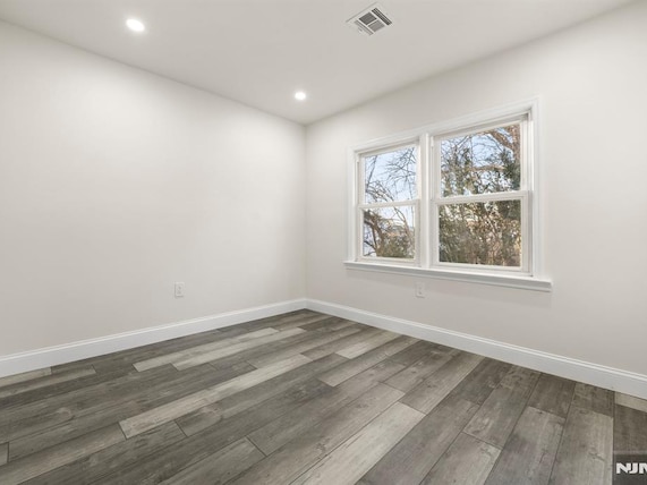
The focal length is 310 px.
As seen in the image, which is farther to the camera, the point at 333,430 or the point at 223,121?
the point at 223,121

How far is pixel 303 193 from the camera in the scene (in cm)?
414

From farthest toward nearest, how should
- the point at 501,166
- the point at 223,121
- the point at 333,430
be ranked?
the point at 223,121 → the point at 501,166 → the point at 333,430

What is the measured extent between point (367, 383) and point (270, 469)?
943mm

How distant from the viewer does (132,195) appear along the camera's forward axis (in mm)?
2702

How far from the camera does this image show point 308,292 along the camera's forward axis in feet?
13.7

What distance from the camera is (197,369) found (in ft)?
7.52

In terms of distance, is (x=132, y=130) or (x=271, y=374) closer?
(x=271, y=374)

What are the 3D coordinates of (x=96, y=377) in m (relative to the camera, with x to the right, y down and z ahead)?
(-1.59, 0.95, 2.14)

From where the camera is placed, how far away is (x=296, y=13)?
2.10 metres

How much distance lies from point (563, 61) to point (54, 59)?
3.81 metres

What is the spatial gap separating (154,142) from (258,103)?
124 centimetres

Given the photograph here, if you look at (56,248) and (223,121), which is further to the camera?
(223,121)

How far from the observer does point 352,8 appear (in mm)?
2055

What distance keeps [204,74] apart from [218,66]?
216 mm

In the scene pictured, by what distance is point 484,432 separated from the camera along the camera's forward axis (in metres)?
1.60

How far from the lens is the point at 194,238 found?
3113 millimetres

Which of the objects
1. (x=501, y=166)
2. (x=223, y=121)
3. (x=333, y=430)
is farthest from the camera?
(x=223, y=121)

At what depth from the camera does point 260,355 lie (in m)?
2.57

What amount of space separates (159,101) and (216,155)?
695 mm

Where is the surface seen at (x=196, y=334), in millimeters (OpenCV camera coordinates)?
(-1276, 928, 3062)

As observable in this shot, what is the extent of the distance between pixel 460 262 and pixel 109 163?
10.5ft

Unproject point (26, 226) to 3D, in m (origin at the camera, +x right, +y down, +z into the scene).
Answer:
(-2.18, -0.12, 2.23)
